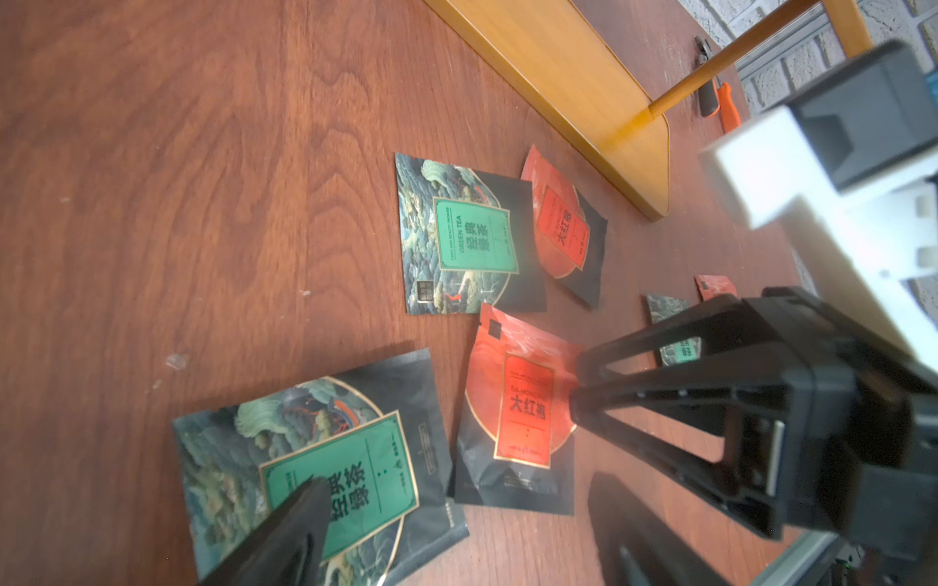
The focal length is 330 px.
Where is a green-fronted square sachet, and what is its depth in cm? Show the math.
Pixel: (315, 456)
Endpoints: (325, 440), (367, 539)
Size in the image = √((367 - 325)² + (539 - 440)²) = 108 px
True size ≈ 3.9 cm
Distance from the camera = focal length × true size / size in the image = 330 × 3.9 / 108 = 11.9 cm
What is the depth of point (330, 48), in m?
0.166
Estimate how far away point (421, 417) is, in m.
0.145
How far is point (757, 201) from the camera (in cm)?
11.4
